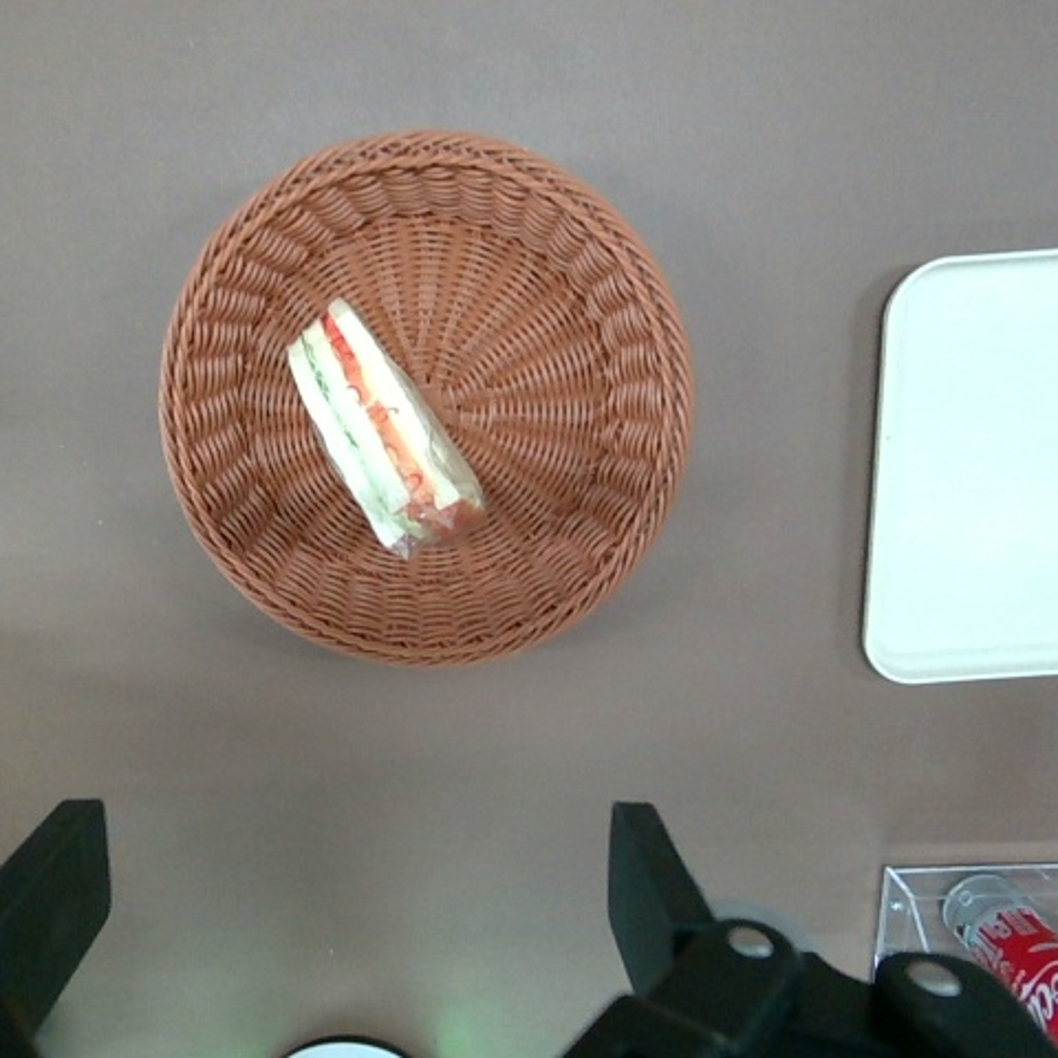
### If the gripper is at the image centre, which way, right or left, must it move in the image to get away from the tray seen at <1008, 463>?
left

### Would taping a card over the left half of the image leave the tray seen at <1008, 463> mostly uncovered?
yes

